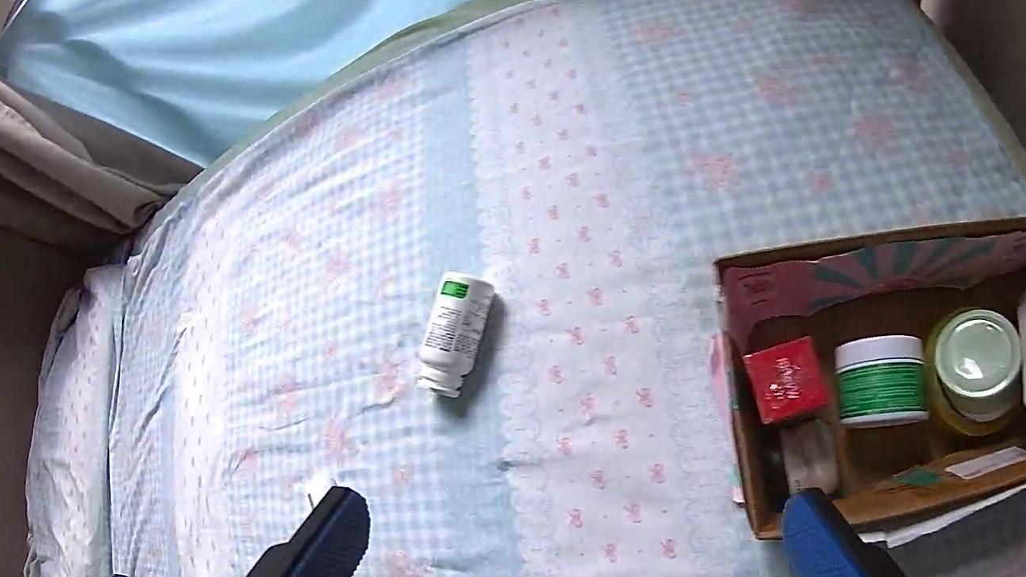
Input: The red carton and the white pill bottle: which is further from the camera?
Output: The white pill bottle.
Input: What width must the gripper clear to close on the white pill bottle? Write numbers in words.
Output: Five centimetres.
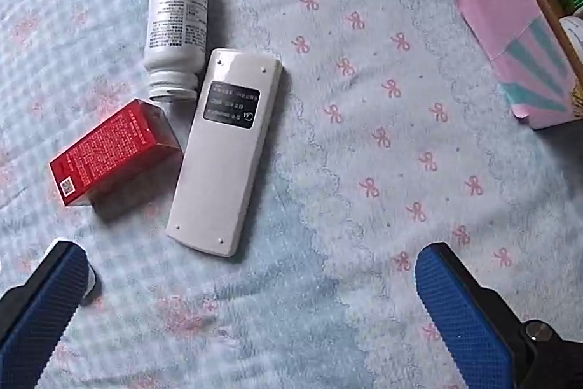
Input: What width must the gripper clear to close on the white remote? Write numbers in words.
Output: Six centimetres.
